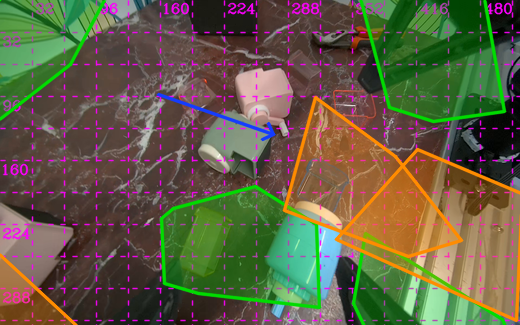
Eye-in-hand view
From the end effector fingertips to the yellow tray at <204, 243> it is 11.4 centimetres.
